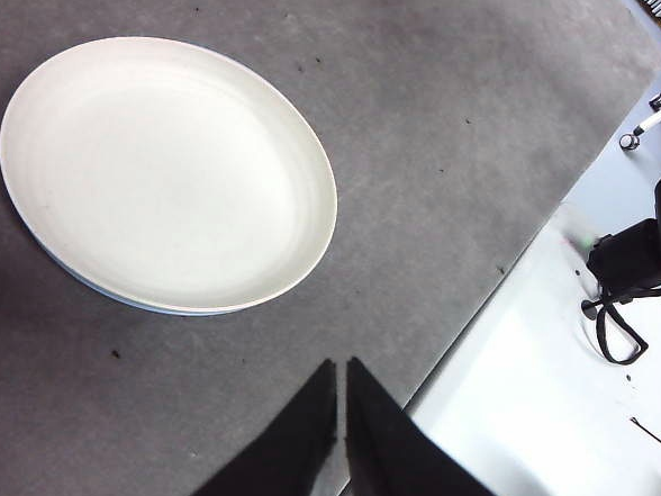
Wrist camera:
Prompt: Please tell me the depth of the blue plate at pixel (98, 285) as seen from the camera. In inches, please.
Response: 11.2

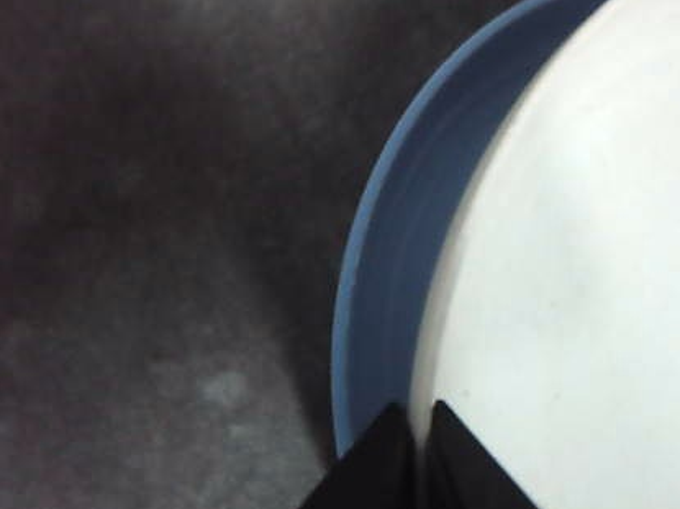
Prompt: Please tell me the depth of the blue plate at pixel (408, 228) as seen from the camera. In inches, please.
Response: 6.8

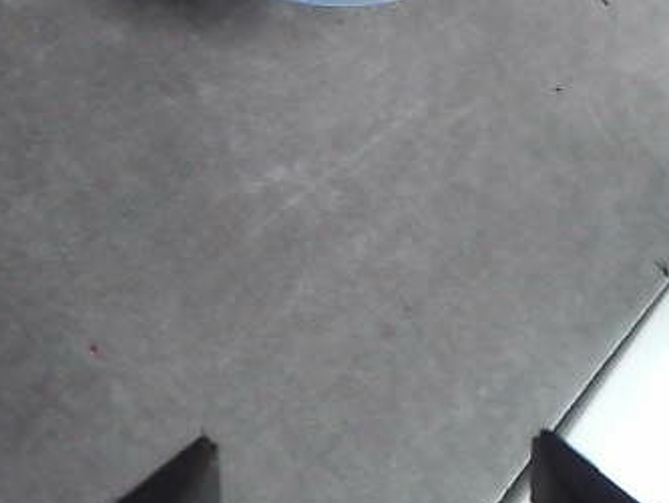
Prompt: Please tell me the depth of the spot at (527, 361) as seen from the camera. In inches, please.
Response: 15.4

